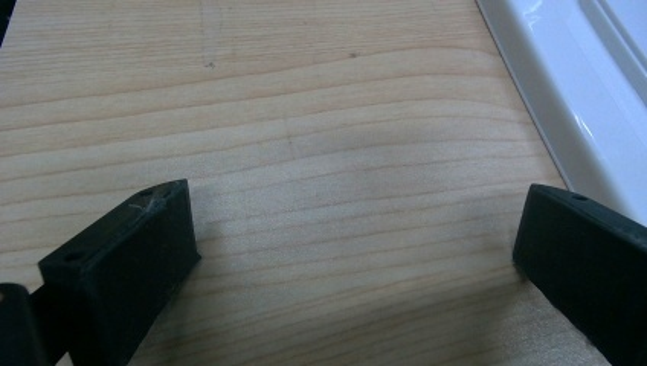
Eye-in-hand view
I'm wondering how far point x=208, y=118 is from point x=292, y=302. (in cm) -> My estimate is 7 cm.
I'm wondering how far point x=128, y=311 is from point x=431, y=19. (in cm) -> My estimate is 14 cm.
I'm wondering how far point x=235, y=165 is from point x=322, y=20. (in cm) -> My estimate is 7 cm.
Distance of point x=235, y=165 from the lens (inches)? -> Estimated at 4 in.
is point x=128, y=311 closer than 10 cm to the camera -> yep
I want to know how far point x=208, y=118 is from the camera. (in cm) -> Close to 12 cm.
